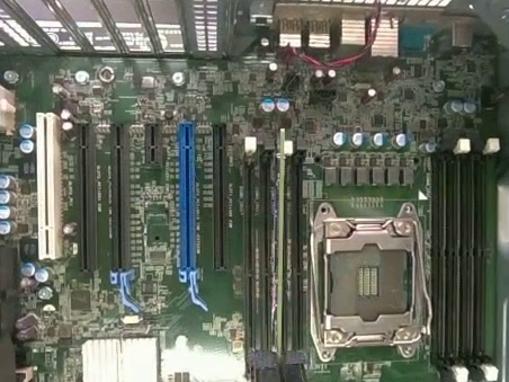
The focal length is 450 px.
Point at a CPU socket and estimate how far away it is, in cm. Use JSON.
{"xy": [368, 289], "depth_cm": 29.0}
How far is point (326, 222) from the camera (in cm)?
28.4
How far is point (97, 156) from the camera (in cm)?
27.3
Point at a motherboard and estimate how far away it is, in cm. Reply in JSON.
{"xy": [206, 212], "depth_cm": 28.1}
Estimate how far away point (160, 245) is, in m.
0.279
